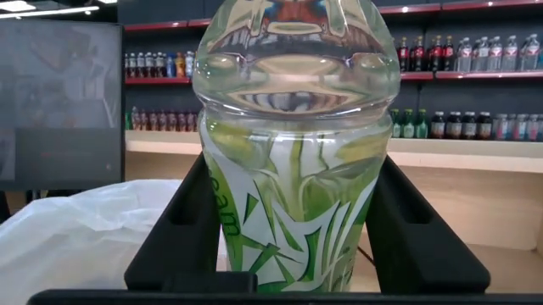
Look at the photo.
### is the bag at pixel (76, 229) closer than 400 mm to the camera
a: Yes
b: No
a

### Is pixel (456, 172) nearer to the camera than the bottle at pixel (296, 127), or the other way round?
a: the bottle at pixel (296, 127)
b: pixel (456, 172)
a

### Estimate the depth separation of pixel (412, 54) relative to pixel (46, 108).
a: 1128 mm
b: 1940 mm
a

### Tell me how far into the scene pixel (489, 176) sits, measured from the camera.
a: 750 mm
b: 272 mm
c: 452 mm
c

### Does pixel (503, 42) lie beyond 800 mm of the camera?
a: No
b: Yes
b

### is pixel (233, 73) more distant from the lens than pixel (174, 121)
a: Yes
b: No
b

